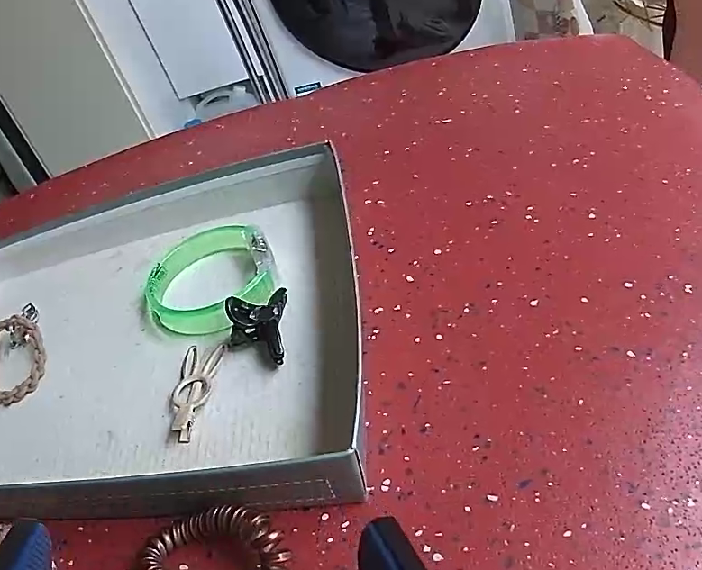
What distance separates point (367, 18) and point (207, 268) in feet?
3.589

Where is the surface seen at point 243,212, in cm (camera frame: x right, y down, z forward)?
(-6.7, -4.7, 35.2)

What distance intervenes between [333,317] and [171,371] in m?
0.084

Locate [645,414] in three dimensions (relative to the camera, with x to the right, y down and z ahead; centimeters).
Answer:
(12.3, 4.4, 19.9)

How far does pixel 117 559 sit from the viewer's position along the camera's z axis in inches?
7.45

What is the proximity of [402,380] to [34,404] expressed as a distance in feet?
0.642

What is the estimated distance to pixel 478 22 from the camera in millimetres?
1230

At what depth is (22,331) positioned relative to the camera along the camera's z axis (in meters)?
0.296

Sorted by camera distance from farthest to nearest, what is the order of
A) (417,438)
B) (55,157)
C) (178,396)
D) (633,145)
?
(55,157) > (633,145) > (178,396) > (417,438)

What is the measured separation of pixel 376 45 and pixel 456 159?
1.023 metres

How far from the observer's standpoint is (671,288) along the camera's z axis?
9.58 inches

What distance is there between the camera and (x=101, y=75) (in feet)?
3.144

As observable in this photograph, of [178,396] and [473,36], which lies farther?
[473,36]

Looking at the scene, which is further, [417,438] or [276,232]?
[276,232]

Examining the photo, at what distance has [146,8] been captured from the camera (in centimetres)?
115.7

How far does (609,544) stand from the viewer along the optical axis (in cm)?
16.5

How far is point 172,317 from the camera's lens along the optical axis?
10.63 inches

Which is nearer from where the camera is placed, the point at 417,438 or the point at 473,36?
the point at 417,438

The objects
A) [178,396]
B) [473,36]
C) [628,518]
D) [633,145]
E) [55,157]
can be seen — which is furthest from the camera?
[473,36]

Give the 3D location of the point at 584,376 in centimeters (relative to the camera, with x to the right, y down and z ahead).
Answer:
(10.0, 3.3, 21.8)

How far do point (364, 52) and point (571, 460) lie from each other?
4.057ft

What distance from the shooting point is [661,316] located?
23.2cm

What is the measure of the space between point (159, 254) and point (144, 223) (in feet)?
0.098
